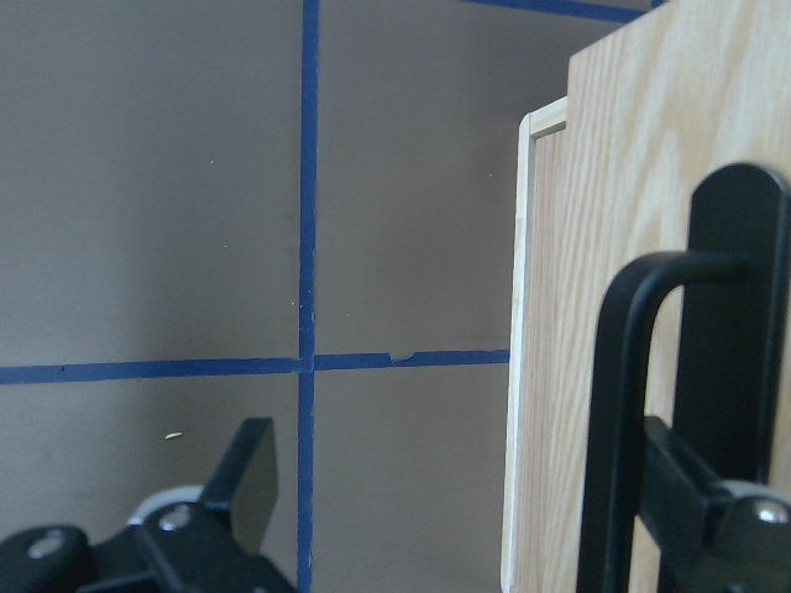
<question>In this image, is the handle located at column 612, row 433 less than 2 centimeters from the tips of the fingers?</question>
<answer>no</answer>
